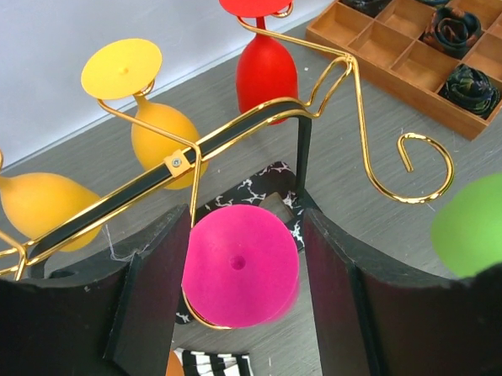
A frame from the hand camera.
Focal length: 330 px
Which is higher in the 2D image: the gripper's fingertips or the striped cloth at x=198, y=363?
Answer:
The gripper's fingertips are higher in the 2D image.
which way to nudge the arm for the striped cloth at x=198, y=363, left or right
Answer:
Pretty sure it's left.
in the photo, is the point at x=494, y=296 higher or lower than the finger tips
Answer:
In the photo, the point at x=494, y=296 appears lower than the finger tips.
